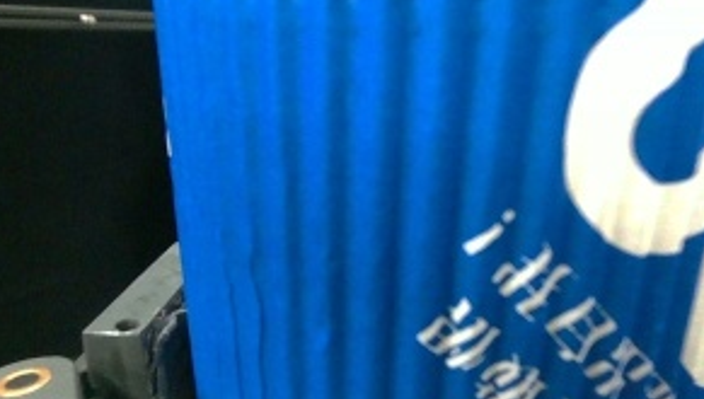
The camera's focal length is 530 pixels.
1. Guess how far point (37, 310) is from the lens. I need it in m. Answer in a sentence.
Point (37, 310) sits 1.28 meters from the camera.
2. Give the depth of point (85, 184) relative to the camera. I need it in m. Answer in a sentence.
From the look of it, point (85, 184) is 1.26 meters from the camera.
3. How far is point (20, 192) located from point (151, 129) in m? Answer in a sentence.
The Euclidean distance from point (20, 192) to point (151, 129) measures 0.31 meters.
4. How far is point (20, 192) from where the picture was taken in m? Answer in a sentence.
Measured from the camera, point (20, 192) is 1.17 meters away.
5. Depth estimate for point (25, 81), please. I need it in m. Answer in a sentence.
The scene depth at point (25, 81) is 1.10 meters.
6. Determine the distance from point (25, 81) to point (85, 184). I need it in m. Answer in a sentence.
The actual distance between point (25, 81) and point (85, 184) is close to 0.26 meters.
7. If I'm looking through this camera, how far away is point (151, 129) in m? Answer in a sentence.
Measured from the camera, point (151, 129) is 1.31 meters away.
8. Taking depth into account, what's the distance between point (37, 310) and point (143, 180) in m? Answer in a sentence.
The actual distance between point (37, 310) and point (143, 180) is close to 0.40 meters.
